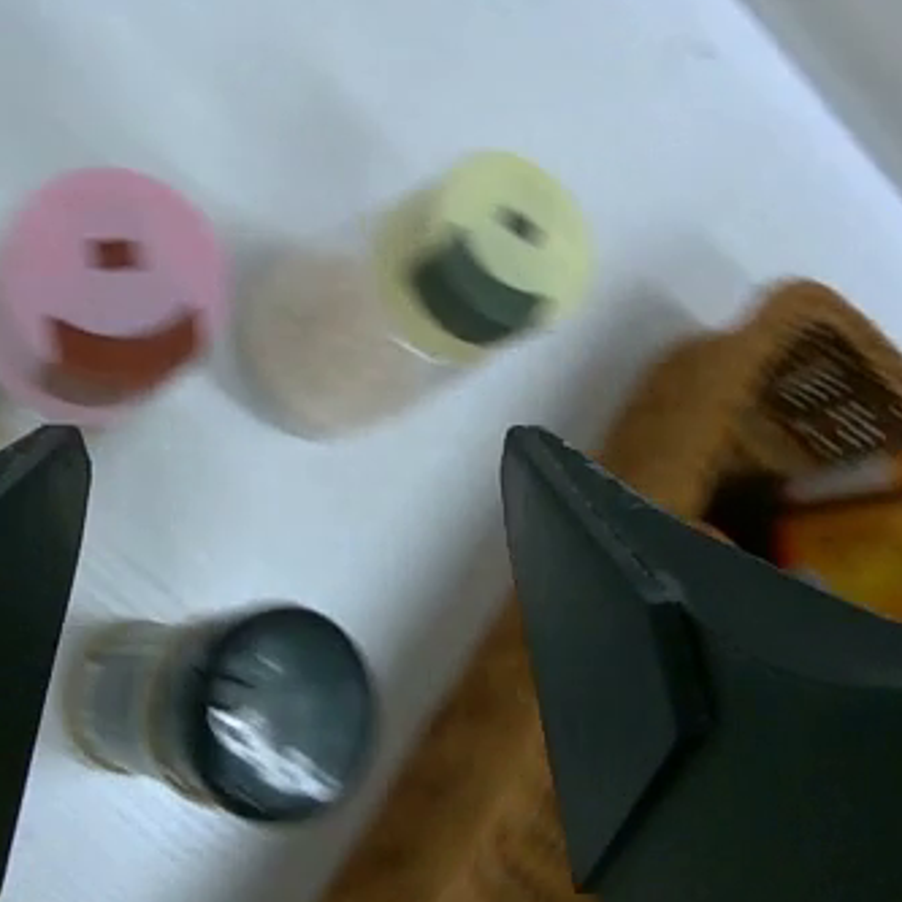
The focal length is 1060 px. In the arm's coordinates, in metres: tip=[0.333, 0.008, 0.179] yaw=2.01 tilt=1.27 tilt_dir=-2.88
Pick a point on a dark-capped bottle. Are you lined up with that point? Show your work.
Dark-capped bottle: pixel (237, 708)
Where the gripper would land if it went straight down: (6, 577)
Error right in the picture: about 0.022 m
Error up in the picture: about -0.033 m
Picture right, in the arm's axes = (cos(yaw), sin(yaw)) = (cos(2.01), sin(2.01)) = (-0.425, 0.905)
Picture up, in the arm's axes = (-sin(yaw), cos(yaw)) = (-0.905, -0.425)
Move = error right * picture right + error up * picture up = 0.022 * (-0.425, 0.905) + (-0.033) * (-0.905, -0.425) = (0.021, 0.034) m
Target = tip + move = (0.333, 0.008) + (0.021, 0.034) = (0.354, 0.042) m
Distance to move = sqrt(0.021^2 + 0.034^2) = 0.040 m
Lined up (within 0.02 m)? 0.040 >= 0.02, so no
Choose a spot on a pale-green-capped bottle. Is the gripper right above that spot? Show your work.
Pale-green-capped bottle: pixel (486, 245)
Where the gripper would land if it went straight down: (6, 577)
Error right in the picture: about 0.080 m
Error up in the picture: about 0.072 m
Picture right, in the arm's axes = (cos(yaw), sin(yaw)) = (cos(2.01), sin(2.01)) = (-0.425, 0.905)
Picture up, in the arm's axes = (-sin(yaw), cos(yaw)) = (-0.905, -0.425)
Move = error right * picture right + error up * picture up = 0.080 * (-0.425, 0.905) + 0.072 * (-0.905, -0.425) = (-0.099, 0.042) m
Target = tip + move = (0.333, 0.008) + (-0.099, 0.042) = (0.234, 0.050) m
Distance to move = sqrt((-0.099)^2 + 0.042^2) = 0.108 m
Lined up (within 0.02 m)? 0.108 >= 0.02, so no
